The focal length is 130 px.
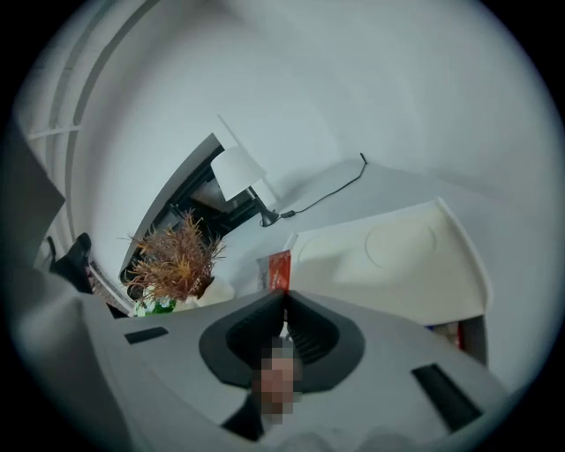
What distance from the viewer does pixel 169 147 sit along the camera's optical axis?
2.229ft

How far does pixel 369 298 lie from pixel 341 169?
66.3 centimetres

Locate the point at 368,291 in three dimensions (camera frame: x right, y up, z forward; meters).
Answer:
(0.080, -0.064, 0.105)

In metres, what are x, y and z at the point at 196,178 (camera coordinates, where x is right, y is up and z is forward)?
(-0.779, 0.406, 1.034)

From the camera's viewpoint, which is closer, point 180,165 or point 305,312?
point 305,312

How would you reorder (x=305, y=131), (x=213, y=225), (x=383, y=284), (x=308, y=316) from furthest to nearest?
(x=213, y=225)
(x=305, y=131)
(x=383, y=284)
(x=308, y=316)

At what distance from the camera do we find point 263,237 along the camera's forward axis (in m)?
0.518

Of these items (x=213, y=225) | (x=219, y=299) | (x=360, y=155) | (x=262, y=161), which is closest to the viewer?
(x=219, y=299)

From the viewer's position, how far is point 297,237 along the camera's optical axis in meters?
0.240

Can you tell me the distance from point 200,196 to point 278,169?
103.8 centimetres

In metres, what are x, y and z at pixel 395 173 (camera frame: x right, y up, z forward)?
(0.351, 0.160, 0.332)

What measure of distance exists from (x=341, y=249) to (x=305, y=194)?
49.2 centimetres

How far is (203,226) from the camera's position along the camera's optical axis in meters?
1.399

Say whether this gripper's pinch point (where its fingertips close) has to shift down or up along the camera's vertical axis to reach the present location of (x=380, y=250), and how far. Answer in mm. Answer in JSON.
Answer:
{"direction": "up", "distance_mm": 24}

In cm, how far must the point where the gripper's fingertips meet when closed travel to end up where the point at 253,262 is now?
32.4

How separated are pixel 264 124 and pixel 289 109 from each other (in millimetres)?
158

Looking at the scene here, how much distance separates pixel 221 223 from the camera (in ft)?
5.422

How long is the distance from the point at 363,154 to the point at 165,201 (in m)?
1.648

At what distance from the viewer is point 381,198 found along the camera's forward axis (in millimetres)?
289

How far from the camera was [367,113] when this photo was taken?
32.5 cm

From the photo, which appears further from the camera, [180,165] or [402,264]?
[180,165]

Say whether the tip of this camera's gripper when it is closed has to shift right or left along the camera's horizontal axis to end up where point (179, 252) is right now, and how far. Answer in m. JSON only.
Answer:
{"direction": "left", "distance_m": 0.200}

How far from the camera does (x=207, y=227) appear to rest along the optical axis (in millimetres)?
1436

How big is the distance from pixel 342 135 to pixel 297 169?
325 mm

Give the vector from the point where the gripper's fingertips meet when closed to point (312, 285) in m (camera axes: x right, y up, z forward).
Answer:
(0.041, -0.020, 0.042)

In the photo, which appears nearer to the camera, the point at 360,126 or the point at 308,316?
the point at 308,316

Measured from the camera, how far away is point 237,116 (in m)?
0.617
